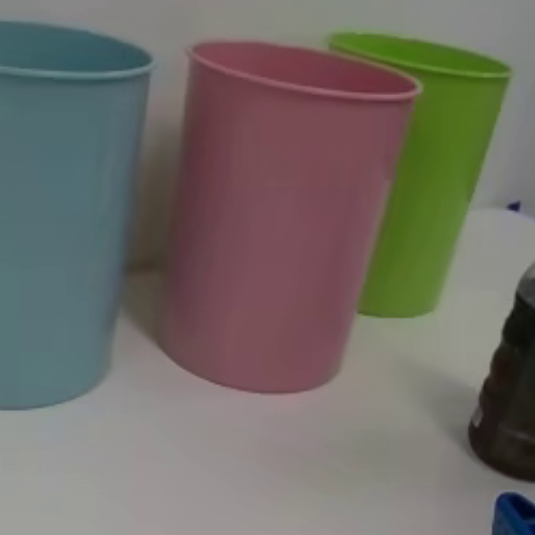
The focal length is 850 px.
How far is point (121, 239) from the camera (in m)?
0.508
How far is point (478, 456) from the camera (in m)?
0.538
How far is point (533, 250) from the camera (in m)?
0.911
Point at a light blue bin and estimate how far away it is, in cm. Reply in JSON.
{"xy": [13, 177], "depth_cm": 44.3}
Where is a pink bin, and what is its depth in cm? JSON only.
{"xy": [282, 185], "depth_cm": 50.2}
